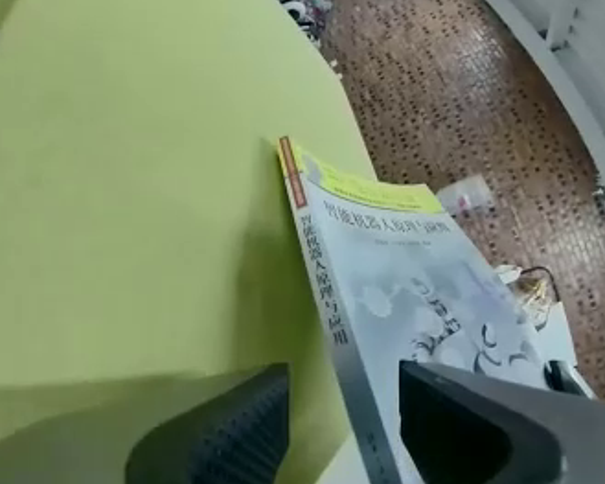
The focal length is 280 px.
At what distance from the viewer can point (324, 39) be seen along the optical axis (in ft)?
10.68

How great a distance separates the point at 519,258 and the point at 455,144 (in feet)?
4.14

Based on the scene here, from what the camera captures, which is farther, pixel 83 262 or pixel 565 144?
pixel 565 144

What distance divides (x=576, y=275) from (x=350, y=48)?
140.75 inches

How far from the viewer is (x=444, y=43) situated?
249.7cm

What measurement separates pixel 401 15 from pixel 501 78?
1544 mm

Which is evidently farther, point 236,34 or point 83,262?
point 236,34

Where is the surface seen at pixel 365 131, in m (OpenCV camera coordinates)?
(0.666, -1.217, 2.866)

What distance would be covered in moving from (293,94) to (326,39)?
152.90 inches

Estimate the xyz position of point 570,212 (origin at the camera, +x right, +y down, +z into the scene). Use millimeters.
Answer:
(2393, -255, 1820)

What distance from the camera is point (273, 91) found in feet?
0.89

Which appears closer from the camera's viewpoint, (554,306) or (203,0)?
(203,0)

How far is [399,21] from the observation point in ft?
9.10

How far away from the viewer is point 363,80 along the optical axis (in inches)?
115.57

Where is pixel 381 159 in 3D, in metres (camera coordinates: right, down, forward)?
(0.814, -0.870, 2.751)

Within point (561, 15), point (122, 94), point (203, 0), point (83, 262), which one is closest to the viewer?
point (83, 262)

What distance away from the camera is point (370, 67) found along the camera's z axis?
2.91 meters

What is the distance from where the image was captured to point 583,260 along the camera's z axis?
5.687 feet

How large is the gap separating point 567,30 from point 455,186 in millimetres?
2220

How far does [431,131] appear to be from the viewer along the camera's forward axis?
251.6 cm

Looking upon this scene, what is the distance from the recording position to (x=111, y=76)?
112 mm

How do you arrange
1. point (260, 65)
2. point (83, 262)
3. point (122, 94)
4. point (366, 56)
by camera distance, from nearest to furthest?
point (83, 262), point (122, 94), point (260, 65), point (366, 56)

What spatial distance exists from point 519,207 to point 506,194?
17.0 cm
